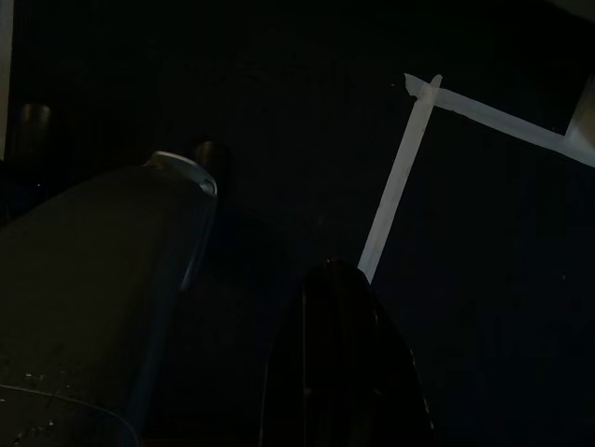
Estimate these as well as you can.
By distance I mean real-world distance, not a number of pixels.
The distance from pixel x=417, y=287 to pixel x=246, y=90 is 451 mm.
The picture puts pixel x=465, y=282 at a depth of 697 mm.
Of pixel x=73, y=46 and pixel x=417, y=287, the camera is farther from pixel x=417, y=287.
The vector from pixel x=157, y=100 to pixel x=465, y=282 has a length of 617 mm.
